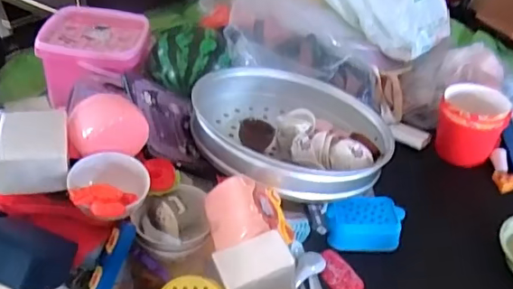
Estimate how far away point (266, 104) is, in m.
0.855
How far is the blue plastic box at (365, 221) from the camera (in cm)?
85.5
